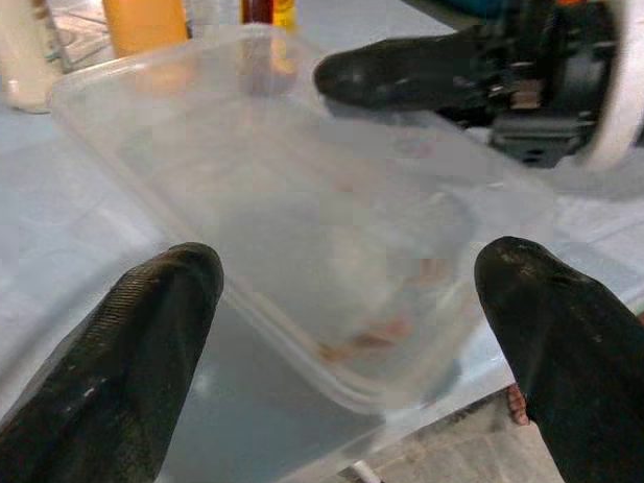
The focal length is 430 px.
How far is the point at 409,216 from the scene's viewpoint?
0.221 m

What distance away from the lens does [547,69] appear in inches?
5.65

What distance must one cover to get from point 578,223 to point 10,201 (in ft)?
0.986

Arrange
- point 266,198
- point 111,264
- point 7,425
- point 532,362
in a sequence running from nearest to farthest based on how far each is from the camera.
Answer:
point 7,425
point 532,362
point 111,264
point 266,198

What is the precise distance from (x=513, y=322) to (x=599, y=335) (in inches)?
0.85

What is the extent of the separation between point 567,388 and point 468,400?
0.110 metres

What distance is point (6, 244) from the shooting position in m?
0.192

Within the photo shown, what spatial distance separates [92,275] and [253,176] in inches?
3.56

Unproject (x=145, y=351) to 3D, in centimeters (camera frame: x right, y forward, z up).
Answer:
(-2.7, 6.4, -1.7)

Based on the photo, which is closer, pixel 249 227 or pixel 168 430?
pixel 168 430

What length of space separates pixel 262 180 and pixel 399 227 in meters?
0.075

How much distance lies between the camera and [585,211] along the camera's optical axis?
246 mm

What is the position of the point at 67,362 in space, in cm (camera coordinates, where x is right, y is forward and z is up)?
(-3.6, 5.9, -1.7)

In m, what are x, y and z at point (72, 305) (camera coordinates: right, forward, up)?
(-0.102, 0.173, -0.026)

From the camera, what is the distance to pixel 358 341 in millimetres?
173

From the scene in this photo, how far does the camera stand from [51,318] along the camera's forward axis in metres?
0.168

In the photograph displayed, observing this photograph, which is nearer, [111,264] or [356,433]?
[356,433]

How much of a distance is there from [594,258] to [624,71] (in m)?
0.118

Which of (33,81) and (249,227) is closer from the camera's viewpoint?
(249,227)

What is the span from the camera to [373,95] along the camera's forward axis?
6.83 inches

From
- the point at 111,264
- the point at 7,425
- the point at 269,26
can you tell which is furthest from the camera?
the point at 269,26

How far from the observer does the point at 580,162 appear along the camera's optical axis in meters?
0.158

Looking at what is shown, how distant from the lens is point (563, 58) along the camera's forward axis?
13.8cm
